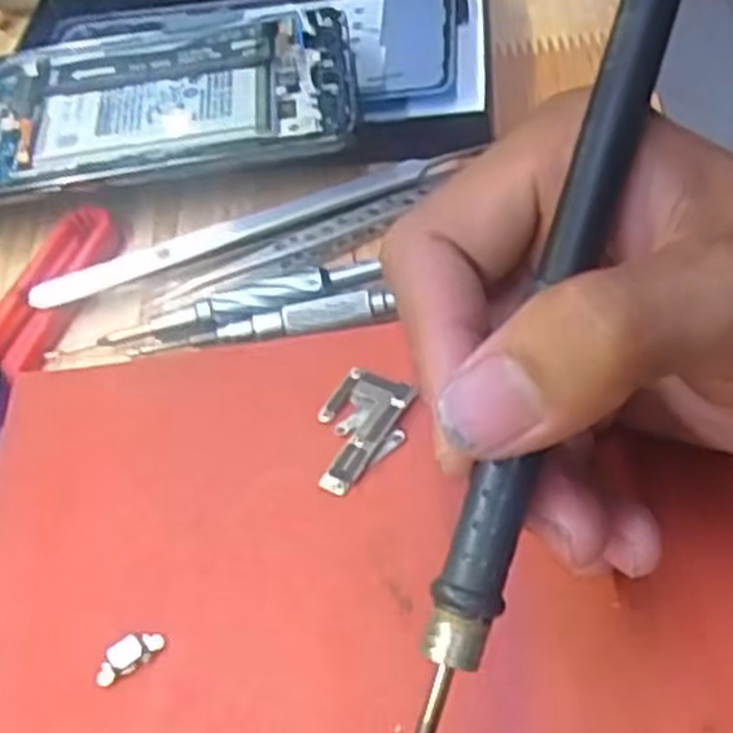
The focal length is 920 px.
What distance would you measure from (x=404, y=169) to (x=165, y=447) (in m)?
0.119

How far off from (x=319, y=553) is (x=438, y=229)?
90mm

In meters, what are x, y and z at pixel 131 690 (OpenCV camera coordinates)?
(-0.053, 0.074, 0.210)

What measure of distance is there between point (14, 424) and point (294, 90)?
0.140 meters

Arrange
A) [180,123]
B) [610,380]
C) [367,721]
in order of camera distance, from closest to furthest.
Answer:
1. [610,380]
2. [367,721]
3. [180,123]

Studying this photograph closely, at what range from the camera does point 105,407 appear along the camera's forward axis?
0.267 metres

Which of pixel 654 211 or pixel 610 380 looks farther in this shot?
pixel 654 211

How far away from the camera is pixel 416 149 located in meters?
0.314

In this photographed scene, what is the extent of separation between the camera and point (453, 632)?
160 mm

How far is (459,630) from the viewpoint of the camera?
160 millimetres

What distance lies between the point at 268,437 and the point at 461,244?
95 millimetres

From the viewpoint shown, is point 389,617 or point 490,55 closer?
point 389,617

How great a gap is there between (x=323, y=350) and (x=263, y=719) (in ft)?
0.347

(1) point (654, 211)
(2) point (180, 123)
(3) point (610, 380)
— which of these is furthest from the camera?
(2) point (180, 123)

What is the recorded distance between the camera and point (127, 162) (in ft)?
0.991

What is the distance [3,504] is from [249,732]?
0.314 ft

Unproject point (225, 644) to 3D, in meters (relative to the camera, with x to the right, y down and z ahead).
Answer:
(-0.032, 0.065, 0.214)

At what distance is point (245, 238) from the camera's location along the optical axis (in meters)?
0.295

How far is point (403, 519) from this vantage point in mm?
226

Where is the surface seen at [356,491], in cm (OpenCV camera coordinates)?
(-0.2, 3.2, 23.4)

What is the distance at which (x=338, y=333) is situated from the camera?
0.270m

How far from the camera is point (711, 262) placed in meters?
0.156

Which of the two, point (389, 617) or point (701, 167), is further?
point (389, 617)
